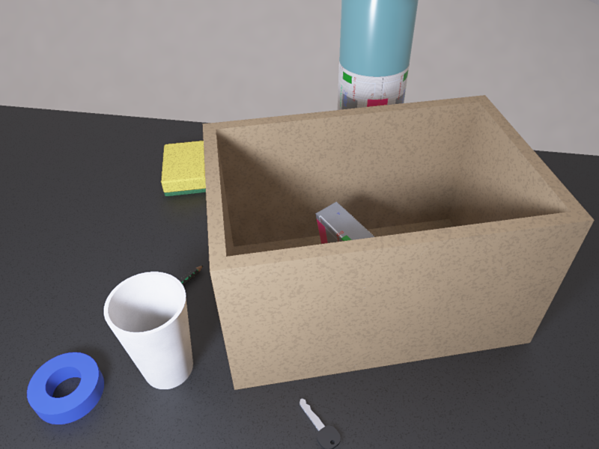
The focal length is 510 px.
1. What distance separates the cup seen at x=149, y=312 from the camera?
47.8 cm
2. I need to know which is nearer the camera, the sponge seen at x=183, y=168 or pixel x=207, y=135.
pixel x=207, y=135
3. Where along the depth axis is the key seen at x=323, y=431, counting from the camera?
44.8 cm
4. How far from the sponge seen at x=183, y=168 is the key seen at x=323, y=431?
40.1 cm
